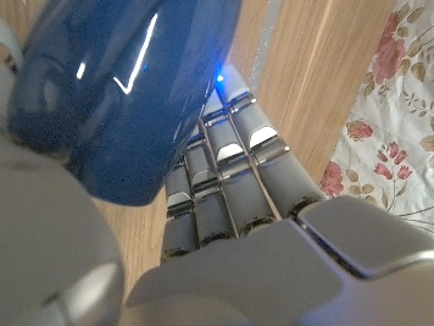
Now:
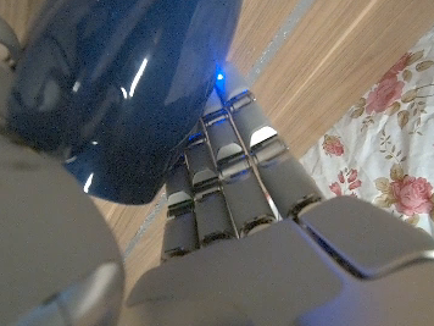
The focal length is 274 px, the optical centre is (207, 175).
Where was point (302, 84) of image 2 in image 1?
[302, 83]
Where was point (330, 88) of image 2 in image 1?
[331, 76]
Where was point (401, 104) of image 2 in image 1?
[410, 59]
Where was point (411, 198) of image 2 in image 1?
out of view
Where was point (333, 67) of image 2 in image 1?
[325, 56]
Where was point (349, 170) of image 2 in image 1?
[387, 145]
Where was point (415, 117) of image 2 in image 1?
[431, 64]
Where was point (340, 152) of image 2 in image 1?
[369, 132]
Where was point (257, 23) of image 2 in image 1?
[237, 45]
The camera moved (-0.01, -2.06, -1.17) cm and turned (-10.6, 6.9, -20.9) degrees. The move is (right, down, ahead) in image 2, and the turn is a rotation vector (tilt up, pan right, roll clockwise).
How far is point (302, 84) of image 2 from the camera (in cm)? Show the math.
Match in image 1: (302, 83)
Lens distortion: small, but non-square pixels can throw off triangulation
Depth: about 38.1 cm
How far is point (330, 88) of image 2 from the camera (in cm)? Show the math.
Match in image 1: (331, 76)
Lens distortion: small, but non-square pixels can throw off triangulation
Depth: about 41.7 cm
